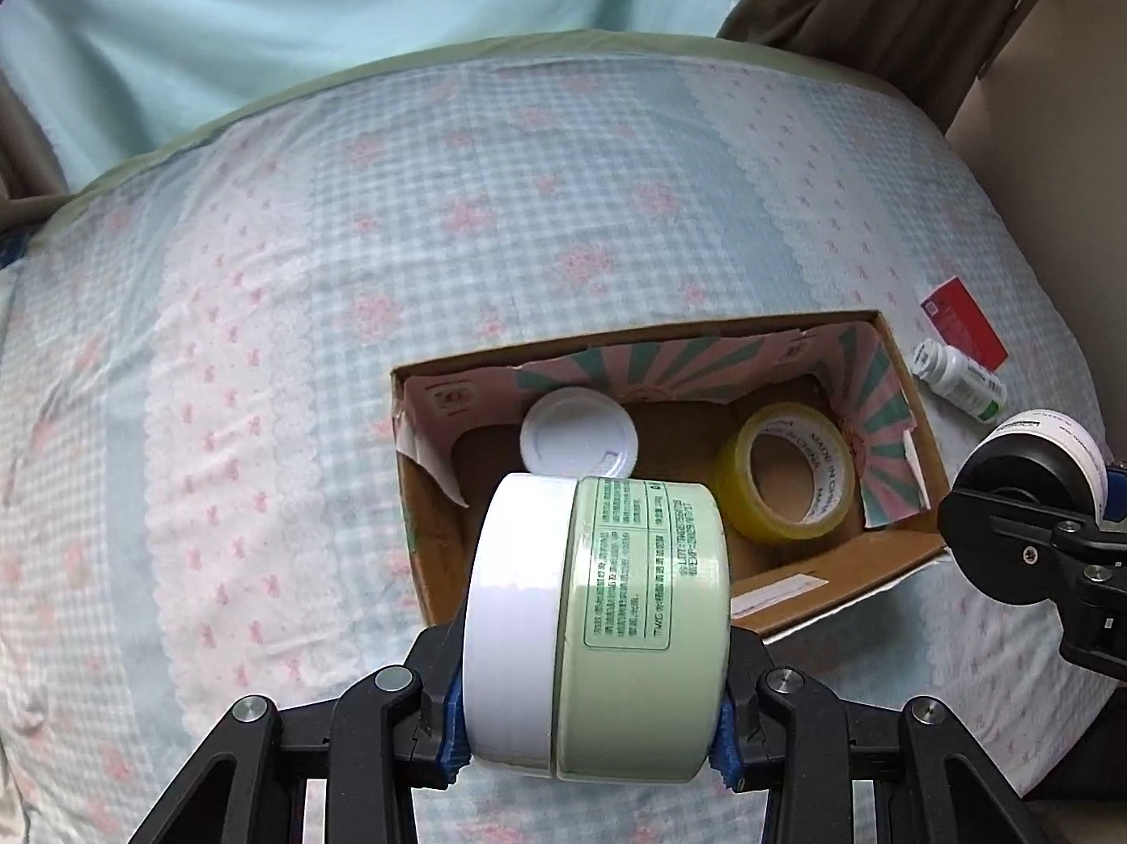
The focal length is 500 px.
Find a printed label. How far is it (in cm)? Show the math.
Location: (641, 533)
Edge pixels: (590, 561), (696, 570)
Size in the image = √((696 − 590)² + (570 − 561)²) = 106 px
Real size ≈ 1.7 cm
Depth = focal length × real size / size in the image = 500 × 1.7 / 106 = 8.0 cm
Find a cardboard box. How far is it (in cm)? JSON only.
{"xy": [785, 584], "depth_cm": 27.3}
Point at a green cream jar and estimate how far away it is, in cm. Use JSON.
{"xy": [597, 609], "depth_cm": 7.4}
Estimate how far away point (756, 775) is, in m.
0.06
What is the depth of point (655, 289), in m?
0.37
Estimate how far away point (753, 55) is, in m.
0.50
